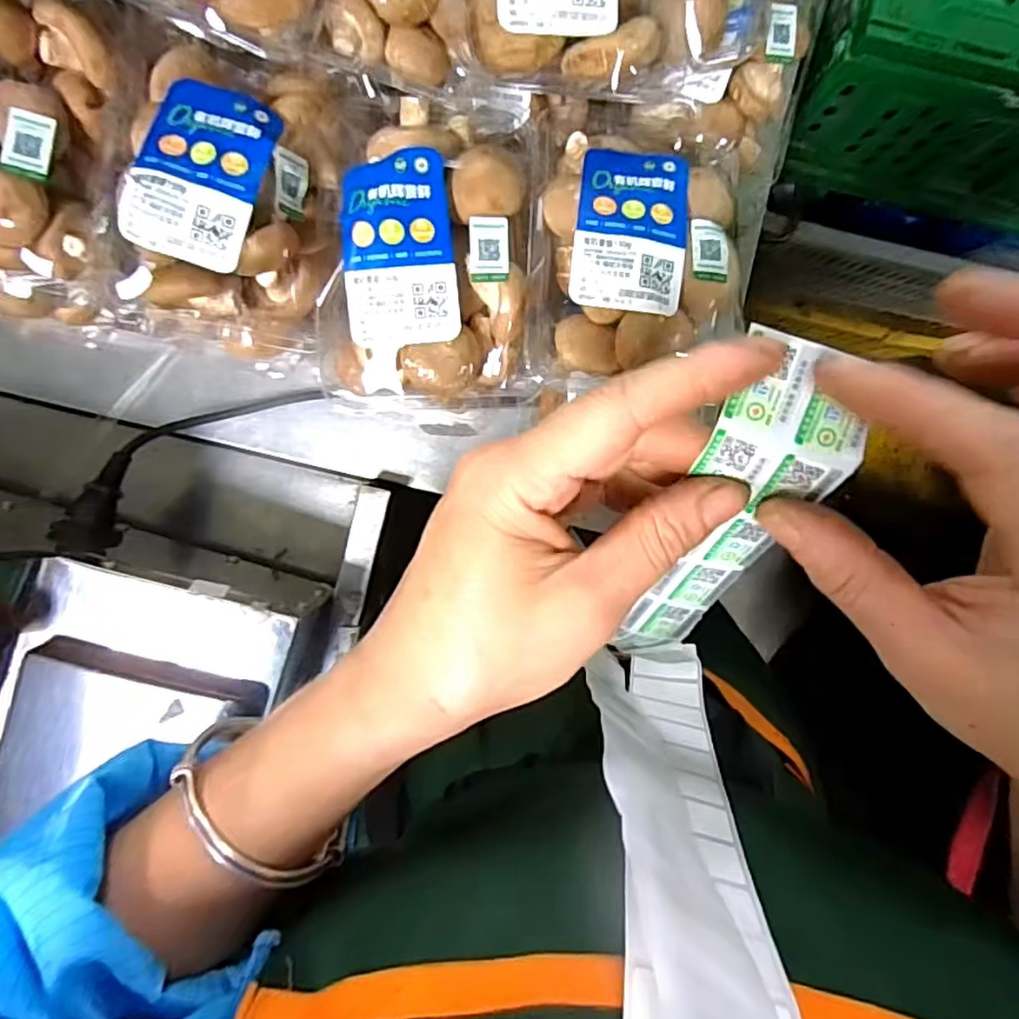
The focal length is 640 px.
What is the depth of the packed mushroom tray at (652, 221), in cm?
35.7
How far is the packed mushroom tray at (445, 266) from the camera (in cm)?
35.5
